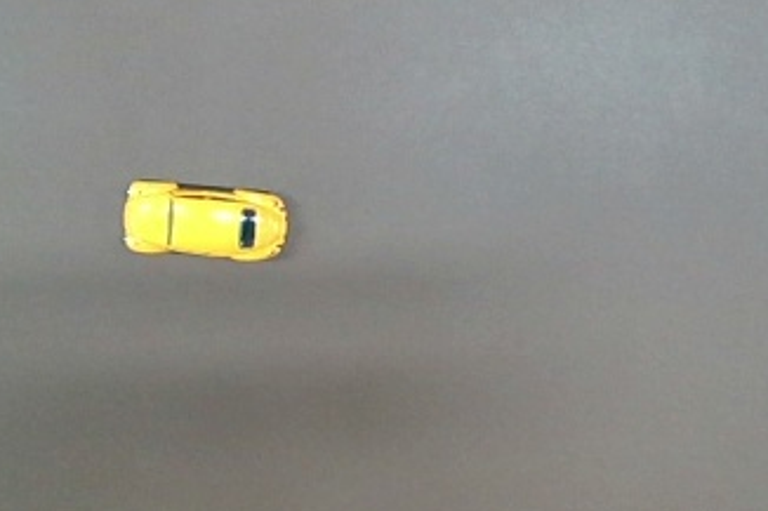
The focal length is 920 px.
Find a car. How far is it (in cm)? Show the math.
Location: (206, 220)
Edge pixels: (122, 215), (289, 229)
Size in the image = √((289 - 122)² + (229 - 215)²) = 168 px
True size ≈ 10.6 cm
Distance from the camera = focal length × true size / size in the image = 920 × 10.6 / 168 = 58.0 cm
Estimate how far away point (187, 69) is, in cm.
60.4
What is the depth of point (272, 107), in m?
0.605
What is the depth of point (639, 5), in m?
0.599
